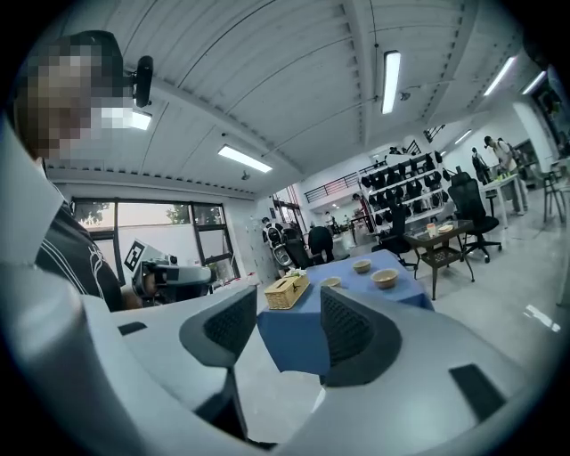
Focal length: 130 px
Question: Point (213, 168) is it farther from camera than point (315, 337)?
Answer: Yes.

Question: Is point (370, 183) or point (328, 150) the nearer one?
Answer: point (370, 183)

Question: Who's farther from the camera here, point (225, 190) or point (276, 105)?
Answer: point (225, 190)

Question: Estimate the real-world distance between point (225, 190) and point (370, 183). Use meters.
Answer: 3.77

